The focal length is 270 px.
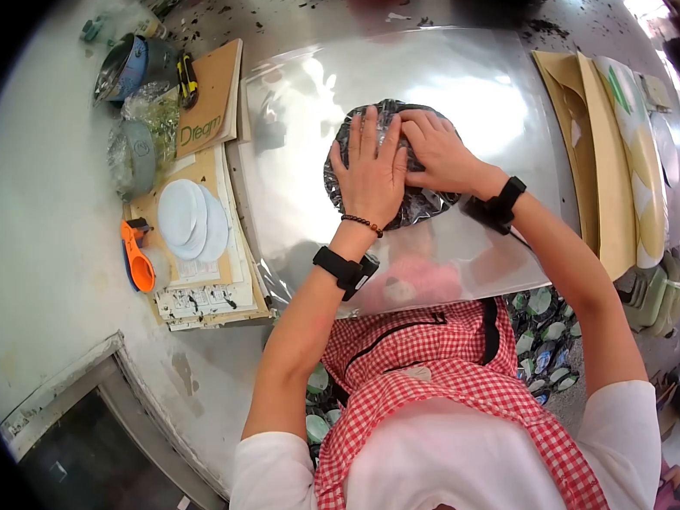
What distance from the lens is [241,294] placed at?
447mm

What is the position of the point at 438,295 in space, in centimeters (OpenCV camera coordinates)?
(17.8, 7.5, 46.0)

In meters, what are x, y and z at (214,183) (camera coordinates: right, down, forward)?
(-0.217, -0.123, 0.409)

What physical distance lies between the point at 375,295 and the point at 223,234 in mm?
354

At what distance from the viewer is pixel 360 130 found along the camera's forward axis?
32.3 cm

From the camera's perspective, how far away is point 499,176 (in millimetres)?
266

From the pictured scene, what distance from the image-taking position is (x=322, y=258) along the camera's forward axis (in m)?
0.323

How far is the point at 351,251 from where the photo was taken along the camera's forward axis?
320 mm

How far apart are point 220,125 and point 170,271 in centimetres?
31.4

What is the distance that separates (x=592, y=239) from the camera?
0.291m

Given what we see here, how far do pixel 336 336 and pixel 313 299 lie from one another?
24.6cm

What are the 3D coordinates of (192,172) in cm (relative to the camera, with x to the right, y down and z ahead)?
(-27.4, -15.1, 41.9)

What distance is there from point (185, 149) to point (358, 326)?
46.9 cm

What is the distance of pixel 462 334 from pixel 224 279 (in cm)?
40.7

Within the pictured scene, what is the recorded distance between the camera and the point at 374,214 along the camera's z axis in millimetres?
321

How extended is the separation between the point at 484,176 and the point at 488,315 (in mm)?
240

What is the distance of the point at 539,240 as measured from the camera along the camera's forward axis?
231 millimetres

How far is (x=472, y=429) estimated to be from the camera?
16.2 centimetres
